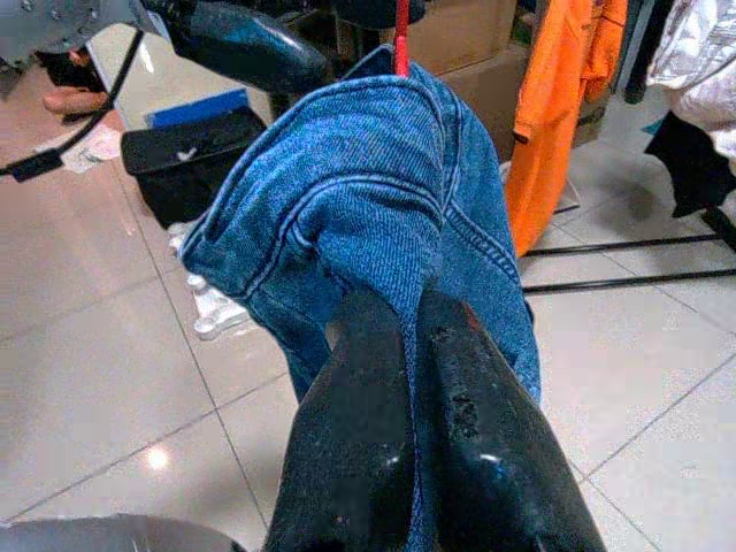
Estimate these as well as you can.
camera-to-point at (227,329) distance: 126 centimetres
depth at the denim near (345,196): 10 centimetres
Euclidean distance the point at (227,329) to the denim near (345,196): 123 centimetres
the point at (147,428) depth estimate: 107 centimetres
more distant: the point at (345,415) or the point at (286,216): the point at (286,216)
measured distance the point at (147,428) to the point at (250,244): 112 centimetres
